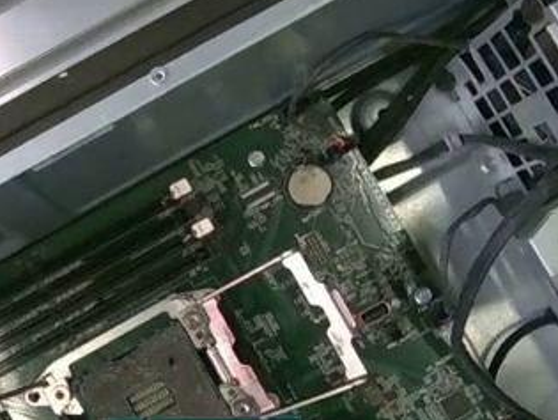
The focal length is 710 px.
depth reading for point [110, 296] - 32.0 cm
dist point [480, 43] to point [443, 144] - 5.4 cm
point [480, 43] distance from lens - 33.4 cm
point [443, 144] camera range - 36.8 cm
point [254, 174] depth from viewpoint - 33.9 cm
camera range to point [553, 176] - 28.7 cm
